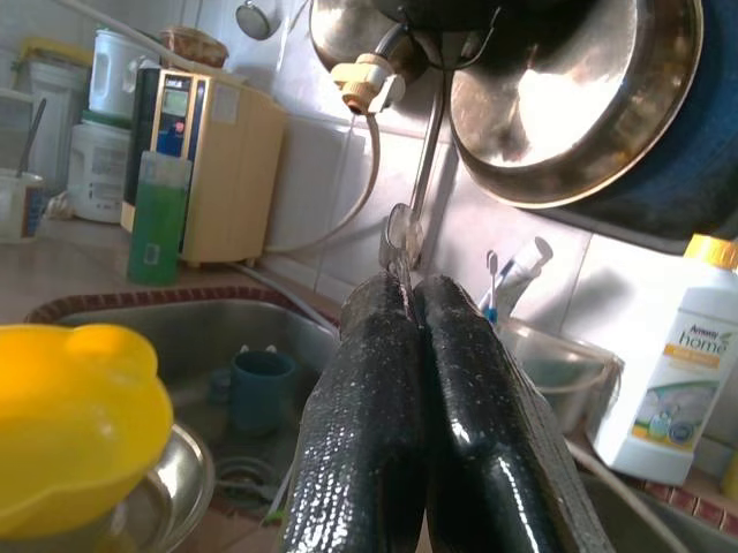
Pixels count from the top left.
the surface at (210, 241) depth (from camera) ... 714 mm
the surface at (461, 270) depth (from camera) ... 632 mm
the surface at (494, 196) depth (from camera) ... 577 mm
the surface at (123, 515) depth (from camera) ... 223 mm
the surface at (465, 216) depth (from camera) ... 629 mm
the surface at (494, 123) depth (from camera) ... 528 mm
